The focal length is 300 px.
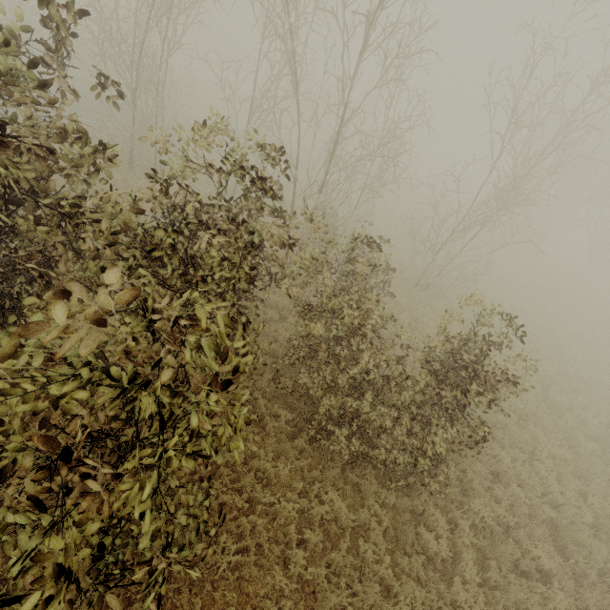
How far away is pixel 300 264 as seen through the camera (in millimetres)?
5973

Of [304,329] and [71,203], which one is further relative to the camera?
[304,329]

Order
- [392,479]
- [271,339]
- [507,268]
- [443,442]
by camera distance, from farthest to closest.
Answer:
[507,268] → [271,339] → [392,479] → [443,442]

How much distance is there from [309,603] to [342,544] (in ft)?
3.64

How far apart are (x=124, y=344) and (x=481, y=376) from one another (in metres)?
5.99

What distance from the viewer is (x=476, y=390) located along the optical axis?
567cm

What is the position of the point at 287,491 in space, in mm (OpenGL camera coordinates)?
(-404, -4265, -6980)

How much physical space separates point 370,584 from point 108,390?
6.97 meters

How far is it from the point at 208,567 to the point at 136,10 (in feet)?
60.9

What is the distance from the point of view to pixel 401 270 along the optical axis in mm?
17781

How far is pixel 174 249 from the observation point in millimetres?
2803

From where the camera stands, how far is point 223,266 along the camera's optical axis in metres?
4.26

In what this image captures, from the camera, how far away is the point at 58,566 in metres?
1.64

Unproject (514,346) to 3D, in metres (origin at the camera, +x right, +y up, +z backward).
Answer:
(10.85, -2.15, -15.81)

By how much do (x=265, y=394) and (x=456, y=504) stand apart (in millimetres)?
5651

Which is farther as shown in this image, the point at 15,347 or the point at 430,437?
the point at 430,437

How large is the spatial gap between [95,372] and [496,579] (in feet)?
30.7

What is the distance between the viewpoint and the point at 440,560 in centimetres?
703

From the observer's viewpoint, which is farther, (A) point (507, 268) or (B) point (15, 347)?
(A) point (507, 268)

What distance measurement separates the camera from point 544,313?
20.6 m

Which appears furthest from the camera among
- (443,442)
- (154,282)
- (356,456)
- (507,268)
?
(507,268)

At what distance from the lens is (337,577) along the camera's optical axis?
20.2 feet

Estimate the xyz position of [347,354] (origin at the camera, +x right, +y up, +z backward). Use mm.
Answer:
(928, -1074, -6672)
